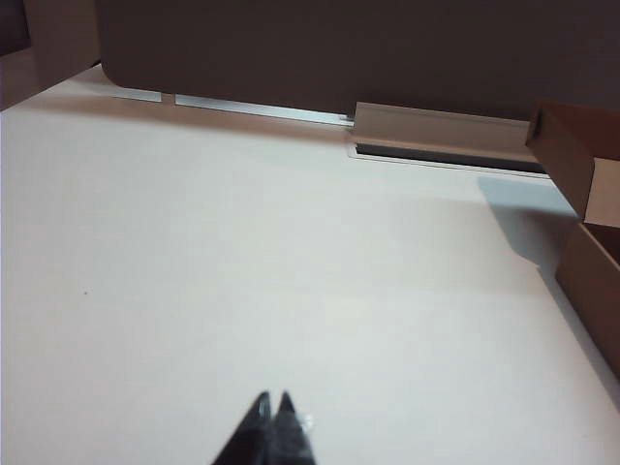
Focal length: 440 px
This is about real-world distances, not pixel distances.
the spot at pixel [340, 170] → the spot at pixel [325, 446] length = 40.5 cm
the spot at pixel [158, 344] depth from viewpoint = 29.9 cm
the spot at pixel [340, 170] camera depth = 59.8 cm
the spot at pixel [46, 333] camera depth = 29.5 cm
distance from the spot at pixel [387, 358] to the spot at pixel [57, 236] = 30.2 cm
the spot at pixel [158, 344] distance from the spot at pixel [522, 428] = 24.2 cm
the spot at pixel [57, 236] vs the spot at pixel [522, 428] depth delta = 11.3 cm
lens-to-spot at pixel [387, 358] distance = 31.4 cm
